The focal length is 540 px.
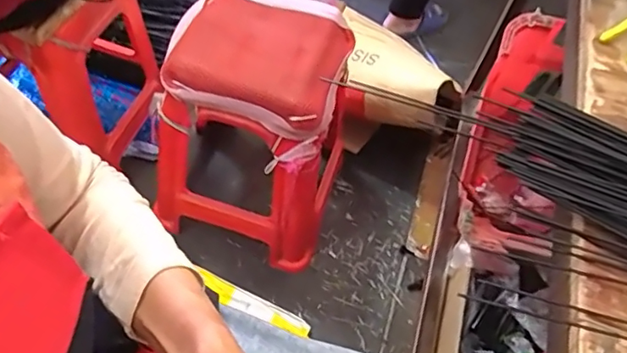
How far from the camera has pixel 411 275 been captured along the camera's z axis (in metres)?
1.235

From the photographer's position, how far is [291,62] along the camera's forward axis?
36.55 inches

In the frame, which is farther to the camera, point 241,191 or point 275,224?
point 241,191

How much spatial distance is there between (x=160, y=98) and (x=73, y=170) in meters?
0.645

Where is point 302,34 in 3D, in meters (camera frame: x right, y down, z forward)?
(-0.021, -0.248, 0.954)

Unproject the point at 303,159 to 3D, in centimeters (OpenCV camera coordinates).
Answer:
(-1.9, -2.9, 96.8)

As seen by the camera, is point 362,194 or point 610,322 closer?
point 610,322

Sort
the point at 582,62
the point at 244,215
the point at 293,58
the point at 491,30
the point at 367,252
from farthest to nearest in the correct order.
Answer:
1. the point at 491,30
2. the point at 367,252
3. the point at 244,215
4. the point at 293,58
5. the point at 582,62

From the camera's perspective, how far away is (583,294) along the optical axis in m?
0.437

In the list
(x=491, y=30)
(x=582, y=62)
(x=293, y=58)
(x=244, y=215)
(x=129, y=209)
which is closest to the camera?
(x=129, y=209)

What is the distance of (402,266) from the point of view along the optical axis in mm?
1255

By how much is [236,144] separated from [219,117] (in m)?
0.396

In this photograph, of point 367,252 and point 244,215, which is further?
point 367,252

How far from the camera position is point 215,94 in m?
0.908

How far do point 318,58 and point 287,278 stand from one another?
1.705 feet

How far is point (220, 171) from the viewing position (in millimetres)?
1358

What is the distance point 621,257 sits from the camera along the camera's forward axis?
454mm

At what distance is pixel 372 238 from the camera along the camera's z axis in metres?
1.294

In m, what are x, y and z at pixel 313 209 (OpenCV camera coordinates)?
(-0.002, 0.072, 1.181)

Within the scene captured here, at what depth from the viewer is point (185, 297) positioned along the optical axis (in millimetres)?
326

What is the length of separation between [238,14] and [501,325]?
741mm

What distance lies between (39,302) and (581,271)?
0.408 metres

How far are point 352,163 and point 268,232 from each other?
1.219ft
